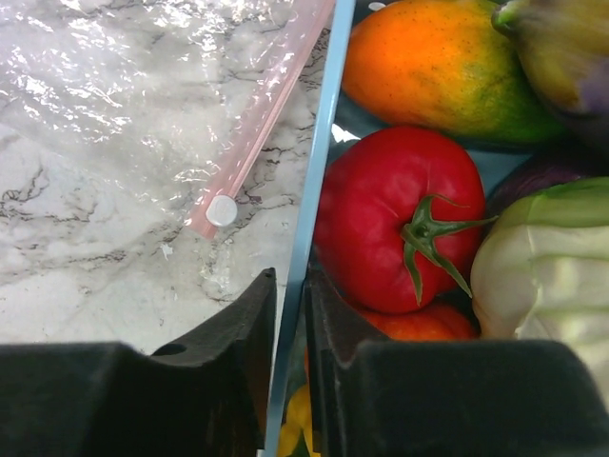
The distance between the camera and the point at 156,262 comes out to 21 cm.
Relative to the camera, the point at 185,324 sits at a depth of 22 cm.
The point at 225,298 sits 22 cm from the camera.
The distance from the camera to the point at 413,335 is 15 cm.
